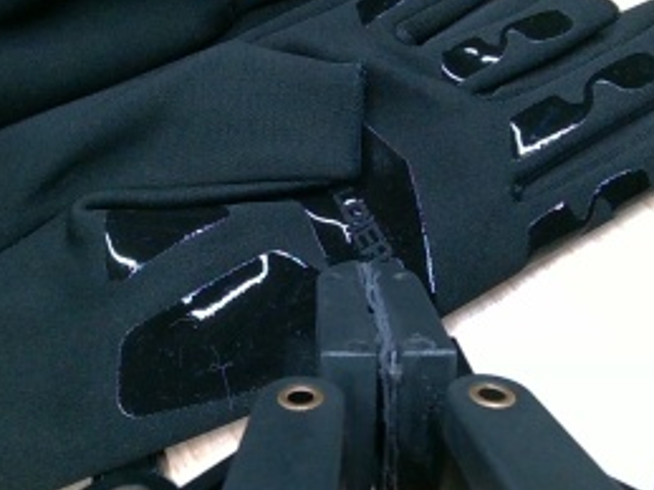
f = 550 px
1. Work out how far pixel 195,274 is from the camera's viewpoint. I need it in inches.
The depth is 4.8 in.
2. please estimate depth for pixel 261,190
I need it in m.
That's 0.139 m.
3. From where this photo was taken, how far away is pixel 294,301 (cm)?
I'd say 12.0 cm.
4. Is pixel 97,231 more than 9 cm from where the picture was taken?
yes
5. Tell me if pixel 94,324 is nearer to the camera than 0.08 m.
no
